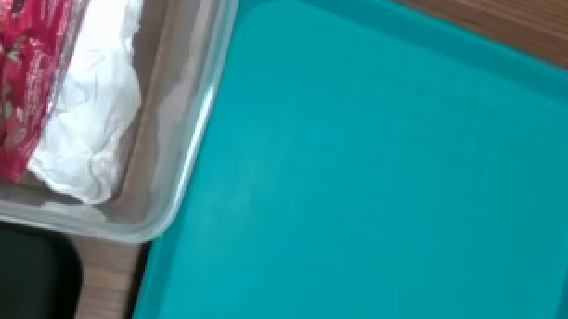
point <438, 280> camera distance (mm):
405
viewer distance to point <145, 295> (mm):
326
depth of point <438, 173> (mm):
408
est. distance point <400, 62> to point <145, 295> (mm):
213
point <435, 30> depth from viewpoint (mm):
396
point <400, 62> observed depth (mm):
400
